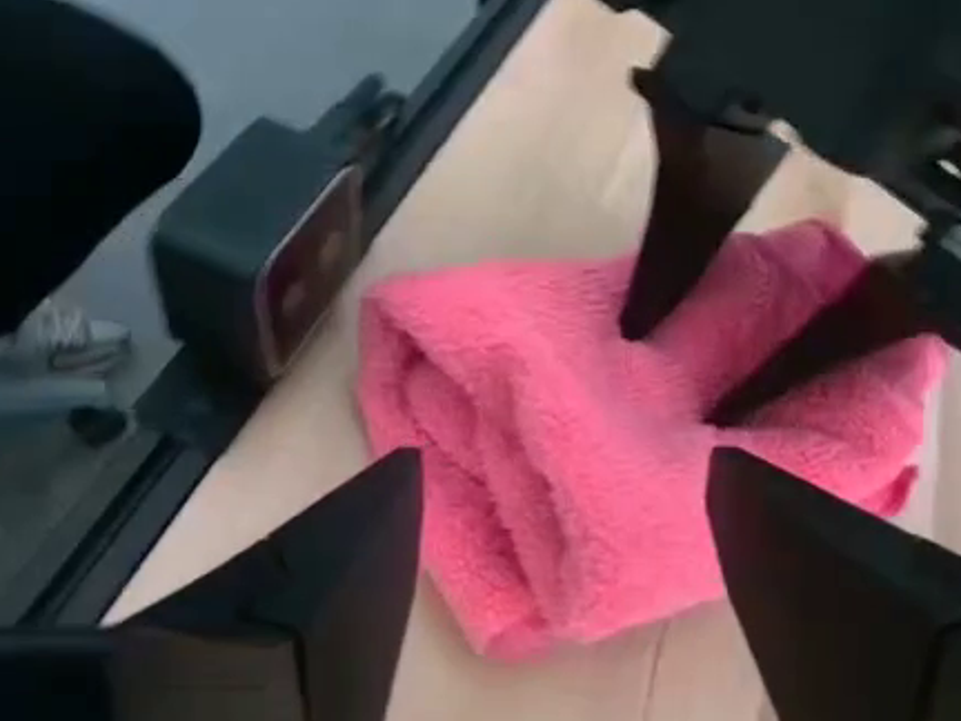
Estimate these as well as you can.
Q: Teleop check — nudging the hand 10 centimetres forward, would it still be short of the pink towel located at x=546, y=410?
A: No
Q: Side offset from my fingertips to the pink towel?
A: 0.2 centimetres left
